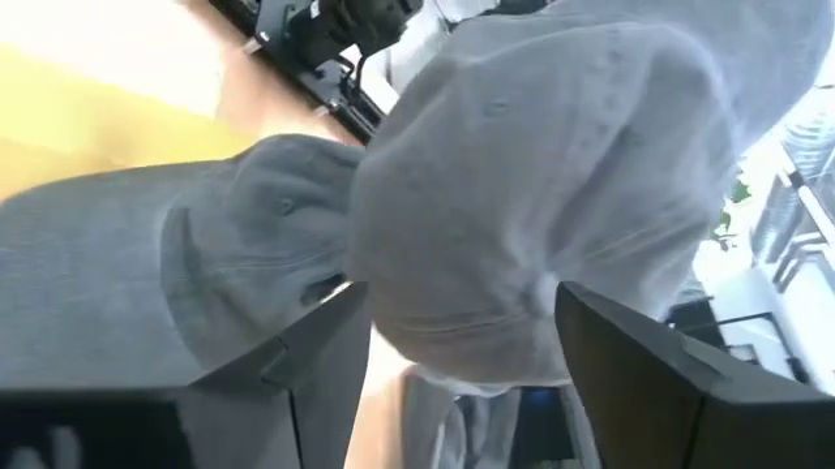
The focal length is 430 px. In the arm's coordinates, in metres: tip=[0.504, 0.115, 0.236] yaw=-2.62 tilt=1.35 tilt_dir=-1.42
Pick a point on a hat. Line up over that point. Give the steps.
Hat: pixel (172, 259)
Going straight down, the gripper lands at: (12, 456)
Gap right in the image: about -0.009 m, ignoring height (the point only appears right of the landing spot because of the viewpoint)
Gap up in the image: about 0.081 m
Image right, in the arm's axes = (cos(yaw), sin(yaw)) = (cos(-2.62), sin(-2.62)) = (-0.867, -0.498)
Image up, in the arm's axes = (-sin(yaw), cos(yaw)) = (0.498, -0.867)
Move = gap right * image right + gap up * image up = -0.009 * (-0.867, -0.498) + 0.081 * (0.498, -0.867) = (0.048, -0.066) m
New position = tip + move = (0.504, 0.115) + (0.048, -0.066) = (0.552, 0.049) m
Distance to move = sqrt(0.048^2 + (-0.066)^2) = 0.082 m
Lined up before the move (within 0.02 m)? 0.082 >= 0.02, so no
